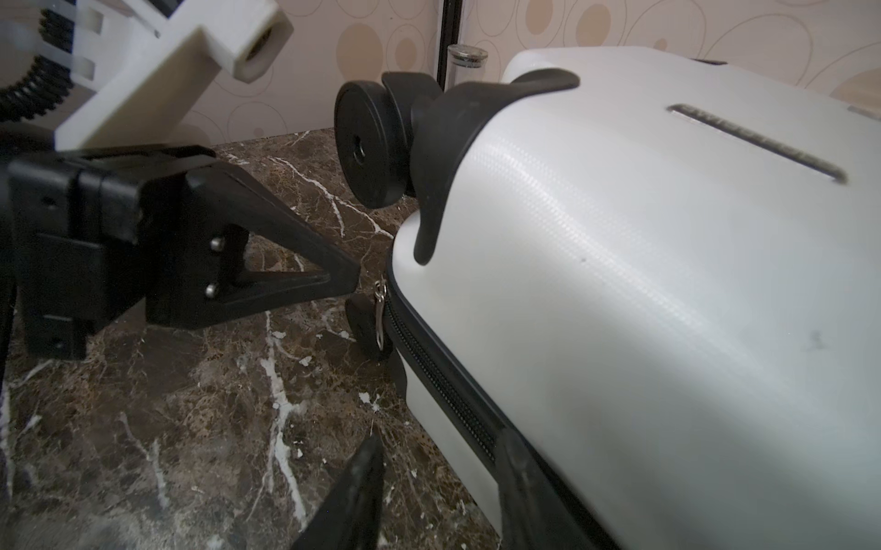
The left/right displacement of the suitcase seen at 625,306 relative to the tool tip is 47 millimeters right.
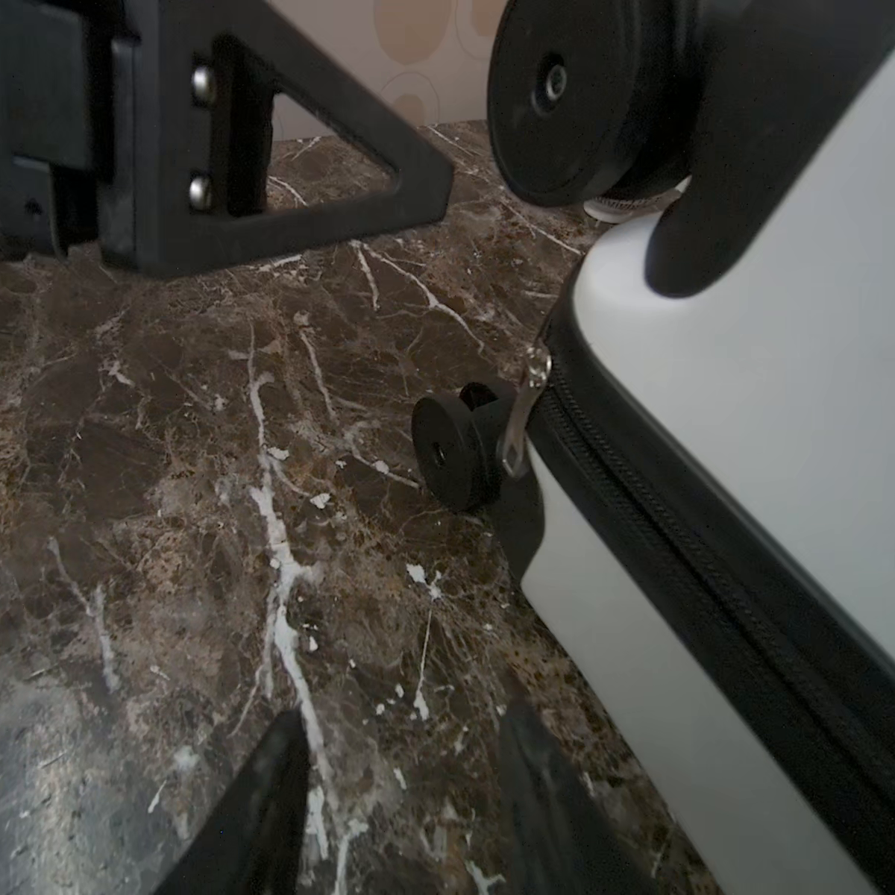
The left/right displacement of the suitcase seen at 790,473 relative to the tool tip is 81 millimeters right.
